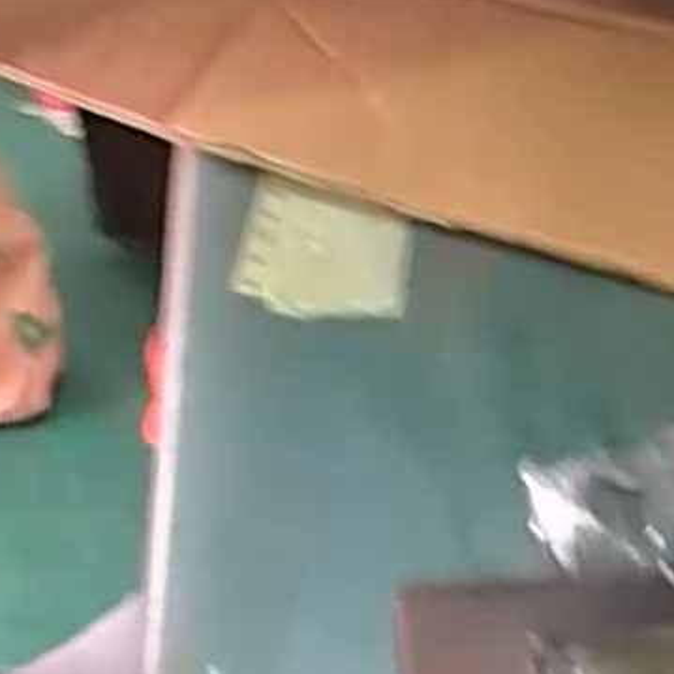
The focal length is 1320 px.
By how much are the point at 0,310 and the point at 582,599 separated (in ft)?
3.234

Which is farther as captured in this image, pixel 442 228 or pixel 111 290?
pixel 111 290

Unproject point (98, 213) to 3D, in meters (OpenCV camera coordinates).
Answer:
(-0.286, -0.148, 1.604)

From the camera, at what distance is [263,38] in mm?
593

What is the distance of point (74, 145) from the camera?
1604 millimetres

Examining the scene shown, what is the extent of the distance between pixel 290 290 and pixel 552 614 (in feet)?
0.586

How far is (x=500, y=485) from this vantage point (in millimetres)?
442

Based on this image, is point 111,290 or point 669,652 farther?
point 111,290

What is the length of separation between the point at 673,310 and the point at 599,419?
69 mm

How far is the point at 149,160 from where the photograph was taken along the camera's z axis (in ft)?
5.015

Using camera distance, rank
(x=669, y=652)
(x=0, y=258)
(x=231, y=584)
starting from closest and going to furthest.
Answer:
1. (x=669, y=652)
2. (x=231, y=584)
3. (x=0, y=258)

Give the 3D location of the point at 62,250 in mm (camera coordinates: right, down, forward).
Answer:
(-336, -105, 1632)

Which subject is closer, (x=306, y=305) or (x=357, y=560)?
(x=357, y=560)

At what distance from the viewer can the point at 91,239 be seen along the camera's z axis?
5.316 feet

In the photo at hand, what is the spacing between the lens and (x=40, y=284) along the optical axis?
4.381 ft

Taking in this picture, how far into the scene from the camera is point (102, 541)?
134.3 centimetres

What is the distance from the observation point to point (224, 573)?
0.424 meters

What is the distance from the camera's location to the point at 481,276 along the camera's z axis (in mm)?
525

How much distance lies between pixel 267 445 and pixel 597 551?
0.117 meters

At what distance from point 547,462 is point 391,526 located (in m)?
0.059

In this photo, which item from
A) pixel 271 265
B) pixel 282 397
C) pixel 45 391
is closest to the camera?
pixel 282 397

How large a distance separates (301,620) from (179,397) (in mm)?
107

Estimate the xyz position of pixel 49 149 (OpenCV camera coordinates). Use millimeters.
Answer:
(-342, -222, 1596)
